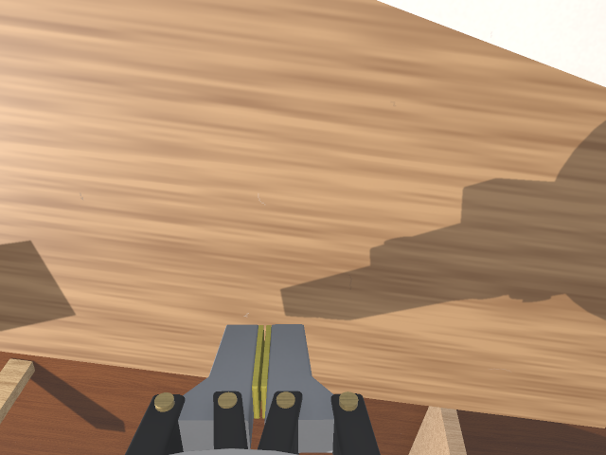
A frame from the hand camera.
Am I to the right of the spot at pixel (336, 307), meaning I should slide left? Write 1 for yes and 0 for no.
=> 0
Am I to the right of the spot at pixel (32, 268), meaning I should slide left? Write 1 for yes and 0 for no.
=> 1
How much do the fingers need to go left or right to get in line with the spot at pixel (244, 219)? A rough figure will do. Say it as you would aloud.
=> left five millimetres
